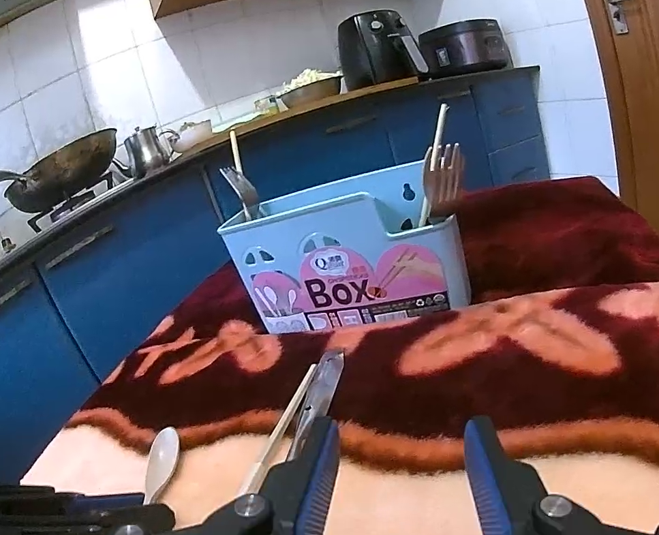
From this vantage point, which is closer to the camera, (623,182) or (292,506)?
(292,506)

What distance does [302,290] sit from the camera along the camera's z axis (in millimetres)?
342

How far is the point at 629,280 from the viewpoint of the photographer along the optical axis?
0.26m

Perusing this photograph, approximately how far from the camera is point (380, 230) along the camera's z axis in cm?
29.7

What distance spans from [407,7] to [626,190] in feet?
4.00

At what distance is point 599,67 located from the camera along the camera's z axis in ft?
3.63

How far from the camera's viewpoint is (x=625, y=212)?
0.34 m

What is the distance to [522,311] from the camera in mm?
262

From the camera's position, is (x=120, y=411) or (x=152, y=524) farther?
(x=120, y=411)

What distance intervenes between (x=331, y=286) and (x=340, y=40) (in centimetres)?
123.3

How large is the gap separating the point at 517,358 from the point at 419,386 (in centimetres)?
6.1

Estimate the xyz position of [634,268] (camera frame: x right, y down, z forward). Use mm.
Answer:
(236, -6, 266)

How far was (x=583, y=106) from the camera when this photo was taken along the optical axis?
4.034 ft

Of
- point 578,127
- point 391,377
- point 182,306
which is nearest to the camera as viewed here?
point 391,377

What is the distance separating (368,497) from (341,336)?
161 millimetres

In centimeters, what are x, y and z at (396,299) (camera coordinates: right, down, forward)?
(5.2, 2.5, 32.0)

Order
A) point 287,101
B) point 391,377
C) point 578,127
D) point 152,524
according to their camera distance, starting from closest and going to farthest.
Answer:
point 152,524, point 391,377, point 287,101, point 578,127

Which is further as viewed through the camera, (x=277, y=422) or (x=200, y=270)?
(x=200, y=270)

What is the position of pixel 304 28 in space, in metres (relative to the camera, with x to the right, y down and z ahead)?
(-0.128, -0.902, 1.393)

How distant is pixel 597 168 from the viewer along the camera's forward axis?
1.29 m

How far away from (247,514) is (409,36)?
1.37 meters

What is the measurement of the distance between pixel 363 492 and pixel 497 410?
0.265ft

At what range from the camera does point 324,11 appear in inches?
55.72
